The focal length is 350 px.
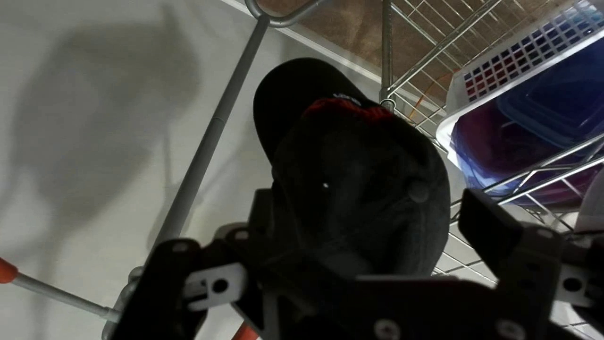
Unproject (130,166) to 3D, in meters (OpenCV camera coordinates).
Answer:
(-0.348, -0.009, 0.696)

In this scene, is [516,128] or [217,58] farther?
[217,58]

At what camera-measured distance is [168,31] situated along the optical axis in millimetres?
938

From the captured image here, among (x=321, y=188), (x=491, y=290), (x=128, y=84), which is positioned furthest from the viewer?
(x=128, y=84)

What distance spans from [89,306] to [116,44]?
703mm

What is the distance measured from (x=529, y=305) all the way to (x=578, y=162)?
26.7 cm

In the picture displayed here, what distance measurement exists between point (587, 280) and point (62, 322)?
2.113 ft

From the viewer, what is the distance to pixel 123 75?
0.802 m

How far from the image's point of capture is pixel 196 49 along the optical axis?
37.34 inches

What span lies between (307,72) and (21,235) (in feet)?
1.775

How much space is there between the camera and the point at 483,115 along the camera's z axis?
0.484 metres

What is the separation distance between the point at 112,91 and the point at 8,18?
0.873 feet

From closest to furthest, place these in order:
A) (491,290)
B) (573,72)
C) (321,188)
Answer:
(491,290), (321,188), (573,72)

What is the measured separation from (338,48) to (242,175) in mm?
655

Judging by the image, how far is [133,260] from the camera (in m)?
0.606

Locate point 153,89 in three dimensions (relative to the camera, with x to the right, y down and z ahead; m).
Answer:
(-0.356, -0.191, 0.816)

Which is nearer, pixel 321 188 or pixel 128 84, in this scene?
pixel 321 188

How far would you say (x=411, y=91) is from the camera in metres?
1.264

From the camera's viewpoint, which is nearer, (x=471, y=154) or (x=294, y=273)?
(x=294, y=273)

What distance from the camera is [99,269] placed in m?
0.578

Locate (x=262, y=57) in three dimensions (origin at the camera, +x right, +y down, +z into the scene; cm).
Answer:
(-12.6, -34.3, 104.6)

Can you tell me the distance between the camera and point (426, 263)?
222 mm

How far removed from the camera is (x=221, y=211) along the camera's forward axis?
0.725 m
